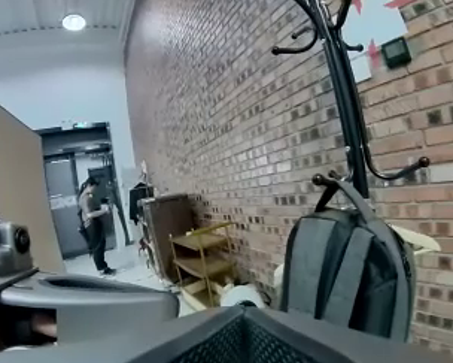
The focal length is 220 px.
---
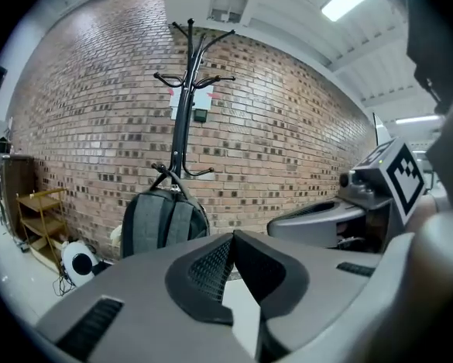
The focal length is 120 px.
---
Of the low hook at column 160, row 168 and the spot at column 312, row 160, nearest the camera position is the low hook at column 160, row 168.
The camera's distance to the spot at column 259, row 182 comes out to 0.90 metres.
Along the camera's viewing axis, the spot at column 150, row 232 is 0.26 metres out.
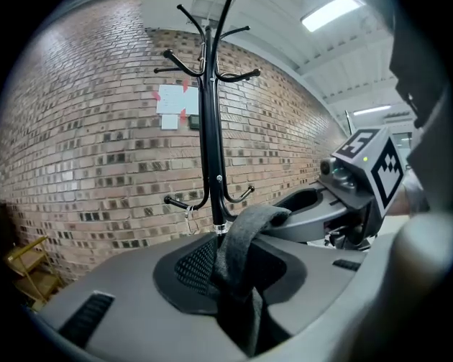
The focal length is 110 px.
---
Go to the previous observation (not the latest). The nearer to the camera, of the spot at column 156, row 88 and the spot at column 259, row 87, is the spot at column 156, row 88.
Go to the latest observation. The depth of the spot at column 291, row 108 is 1.01 metres.
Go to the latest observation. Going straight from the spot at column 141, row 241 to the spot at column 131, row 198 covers 0.25 metres.
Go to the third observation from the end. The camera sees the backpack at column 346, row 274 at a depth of 0.33 metres.
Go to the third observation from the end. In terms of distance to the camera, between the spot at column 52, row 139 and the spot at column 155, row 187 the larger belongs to the spot at column 52, row 139.
